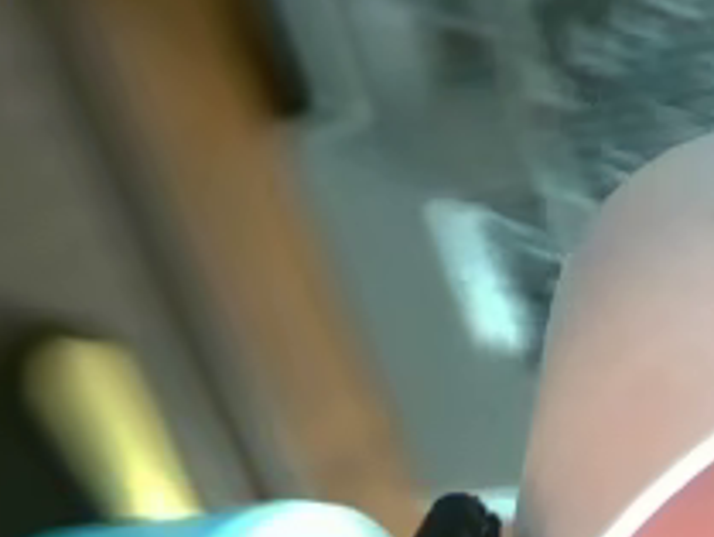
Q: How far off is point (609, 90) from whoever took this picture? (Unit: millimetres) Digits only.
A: 515
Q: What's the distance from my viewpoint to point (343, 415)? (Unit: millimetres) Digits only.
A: 410
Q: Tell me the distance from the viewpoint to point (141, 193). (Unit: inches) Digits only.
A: 13.7
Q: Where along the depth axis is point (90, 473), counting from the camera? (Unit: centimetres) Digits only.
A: 31.9
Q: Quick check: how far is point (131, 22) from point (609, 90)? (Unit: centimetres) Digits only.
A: 25.3
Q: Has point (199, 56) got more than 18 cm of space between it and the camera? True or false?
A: true
